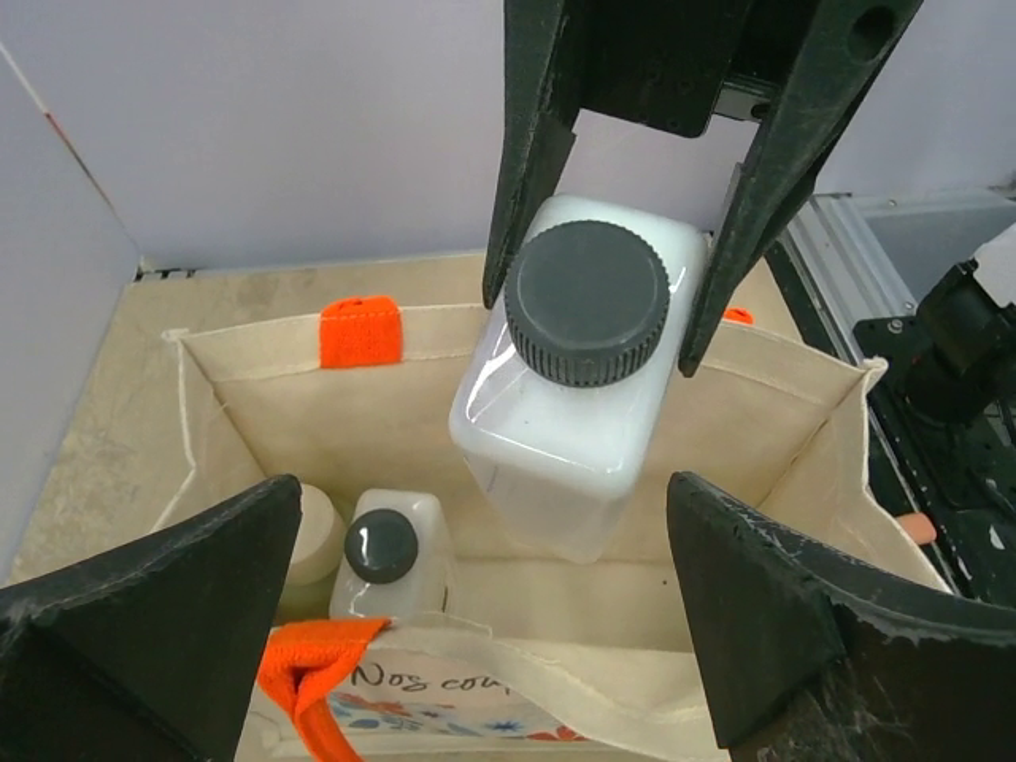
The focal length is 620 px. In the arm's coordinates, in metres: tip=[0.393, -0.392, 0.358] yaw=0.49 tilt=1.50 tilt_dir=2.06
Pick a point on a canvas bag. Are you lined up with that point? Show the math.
Canvas bag: pixel (556, 650)
Spot straight below the gripper: (481, 490)
Error right in the image: about 0.018 m
Error up in the image: about 0.000 m
Image right, in the arm's axes = (cos(yaw), sin(yaw)) = (cos(0.49), sin(0.49)) = (0.882, 0.471)
Image up, in the arm's axes = (-sin(yaw), cos(yaw)) = (-0.471, 0.882)
Move = error right * image right + error up * image up = 0.018 * (0.882, 0.471) + 0.000 * (-0.471, 0.882) = (0.016, 0.008) m
Target = tip + move = (0.393, -0.392) + (0.016, 0.008) = (0.409, -0.384) m
Length of the move = sqrt(0.016^2 + 0.008^2) = 0.018 m
Lined up (within 0.02 m)? 0.018 < 0.02, so yes
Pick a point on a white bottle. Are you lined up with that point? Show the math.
White bottle: pixel (562, 389)
Spot straight below the gripper: (481, 490)
Error right in the image: about 0.020 m
Error up in the image: about 0.011 m
Image right, in the arm's axes = (cos(yaw), sin(yaw)) = (cos(0.49), sin(0.49)) = (0.882, 0.471)
Image up, in the arm's axes = (-sin(yaw), cos(yaw)) = (-0.471, 0.882)
Move = error right * image right + error up * image up = 0.020 * (0.882, 0.471) + 0.011 * (-0.471, 0.882) = (0.012, 0.019) m
Target = tip + move = (0.393, -0.392) + (0.012, 0.019) = (0.405, -0.373) m
Length of the move = sqrt(0.012^2 + 0.019^2) = 0.022 m
Lined up (within 0.02 m)? 0.022 >= 0.02, so no
